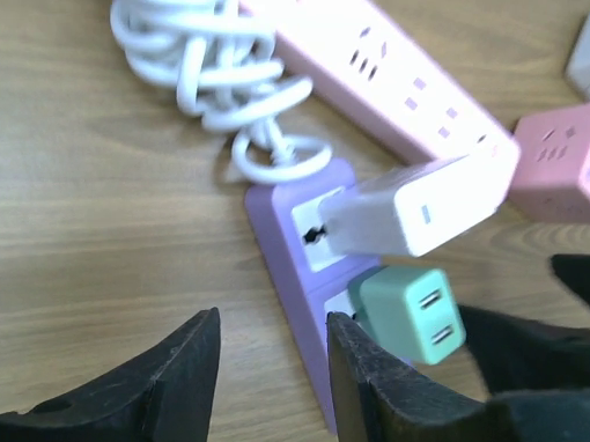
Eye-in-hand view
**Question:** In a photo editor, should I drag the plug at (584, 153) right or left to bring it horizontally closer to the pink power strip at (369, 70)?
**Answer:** left

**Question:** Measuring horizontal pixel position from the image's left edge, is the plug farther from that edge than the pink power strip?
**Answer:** yes

